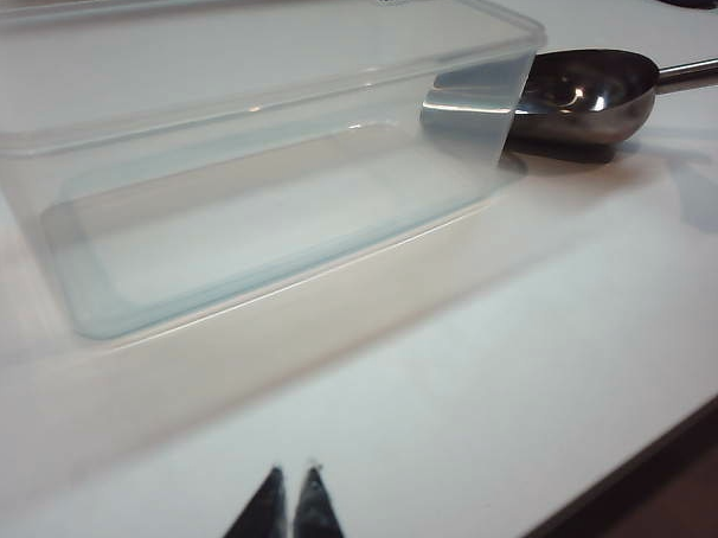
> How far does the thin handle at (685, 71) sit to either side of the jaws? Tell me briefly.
Around 25.2 centimeters to the right.
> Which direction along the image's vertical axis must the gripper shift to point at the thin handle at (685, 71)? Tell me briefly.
Go up to aim at the thin handle at (685, 71).
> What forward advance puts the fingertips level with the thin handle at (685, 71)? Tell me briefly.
The thin handle at (685, 71) is 35.4 centimeters ahead.
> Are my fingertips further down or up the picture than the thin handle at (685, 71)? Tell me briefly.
In the picture, the fingertips appear further down.
